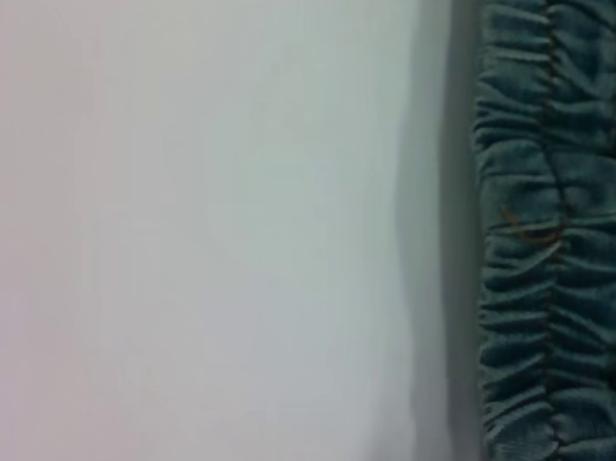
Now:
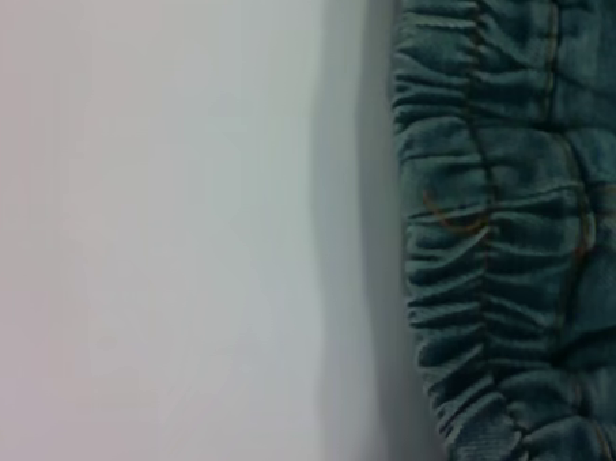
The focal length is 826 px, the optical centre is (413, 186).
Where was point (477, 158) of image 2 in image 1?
[552, 179]
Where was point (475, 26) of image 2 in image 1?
[549, 60]
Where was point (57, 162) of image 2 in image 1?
[184, 169]
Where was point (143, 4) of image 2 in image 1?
[259, 32]
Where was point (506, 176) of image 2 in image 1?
[578, 196]
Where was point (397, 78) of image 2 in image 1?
[478, 104]
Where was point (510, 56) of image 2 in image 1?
[581, 88]
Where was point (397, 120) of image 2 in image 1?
[479, 141]
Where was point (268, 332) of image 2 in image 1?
[360, 333]
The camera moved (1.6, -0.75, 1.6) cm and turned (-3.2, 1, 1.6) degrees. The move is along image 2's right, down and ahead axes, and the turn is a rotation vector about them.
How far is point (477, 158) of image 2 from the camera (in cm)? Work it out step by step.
Match in image 1: (552, 179)
Lens distortion: small
Corrected for the turn = (552, 179) rotated by (3.2, -1, -1.6) degrees = (537, 129)
Parallax in x = 537 - 477 = 60 px
Pixels from centre = 537 - 413 = 124 px
Depth = (focal length × move right - pixels from centre × move ahead) / parallax = (826 × 1.6 - 124 × 1.6) / 60 = (1321.6 - 198.4) / 60 = 1123.2 / 60 = 18.7 cm
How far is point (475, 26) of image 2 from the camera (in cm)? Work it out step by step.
Match in image 1: (549, 60)
Lens distortion: small
Corrected for the turn = (549, 60) rotated by (3.2, -1, -1.6) degrees = (531, 9)
Parallax in x = 531 - 475 = 56 px
Pixels from centre = 531 - 413 = 118 px
Depth = (focal length × move right - pixels from centre × move ahead) / parallax = (826 × 1.6 - 118 × 1.6) / 56 = (1321.6 - 188.8) / 56 = 1132.8 / 56 = 20.2 cm
